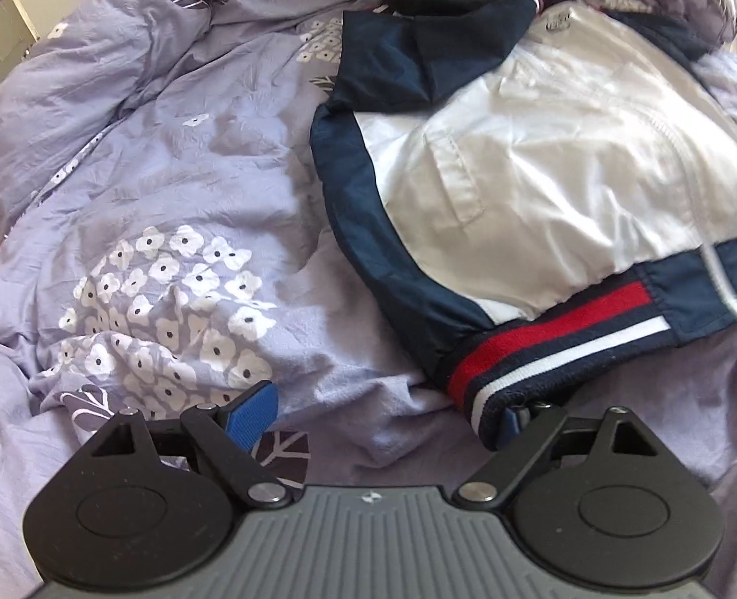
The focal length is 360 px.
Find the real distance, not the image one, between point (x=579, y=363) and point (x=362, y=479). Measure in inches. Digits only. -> 4.5
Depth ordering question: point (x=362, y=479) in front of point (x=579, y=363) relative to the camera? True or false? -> false
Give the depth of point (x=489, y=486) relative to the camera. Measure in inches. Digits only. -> 2.4
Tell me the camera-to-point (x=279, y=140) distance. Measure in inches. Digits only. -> 12.7
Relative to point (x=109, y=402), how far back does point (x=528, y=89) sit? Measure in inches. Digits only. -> 3.7
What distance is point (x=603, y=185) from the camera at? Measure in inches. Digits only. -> 6.5
